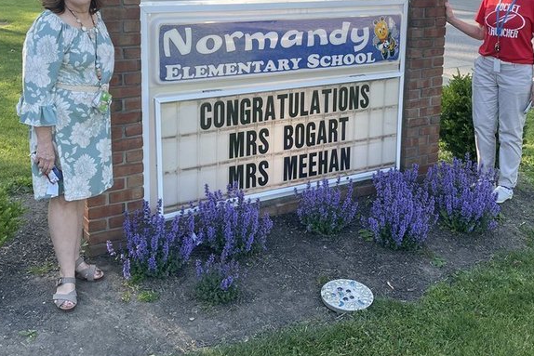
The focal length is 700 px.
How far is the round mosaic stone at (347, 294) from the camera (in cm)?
369.9
